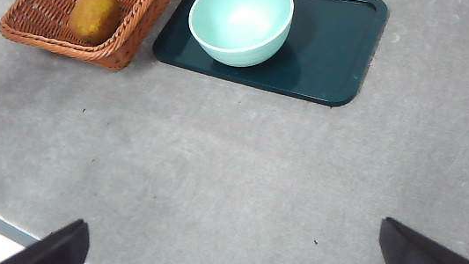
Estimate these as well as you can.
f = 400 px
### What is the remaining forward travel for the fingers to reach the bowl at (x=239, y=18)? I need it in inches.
16.2 in ahead.

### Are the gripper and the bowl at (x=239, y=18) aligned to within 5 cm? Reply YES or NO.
YES

